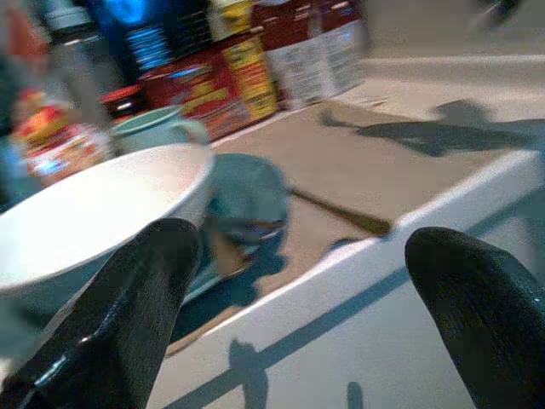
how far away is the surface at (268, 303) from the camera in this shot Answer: 202 millimetres, roughly.
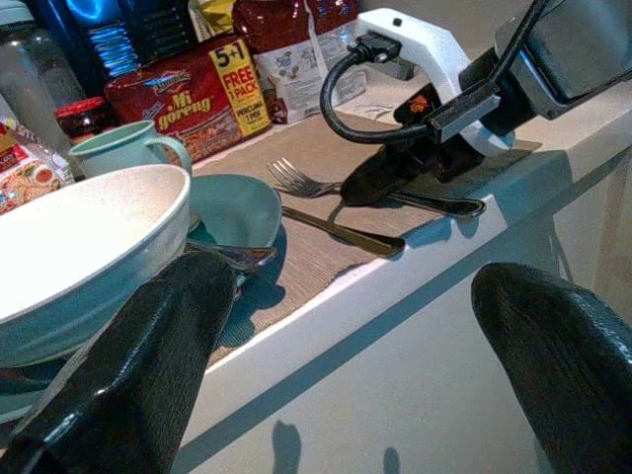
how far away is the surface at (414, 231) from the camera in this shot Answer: 250 millimetres, roughly.
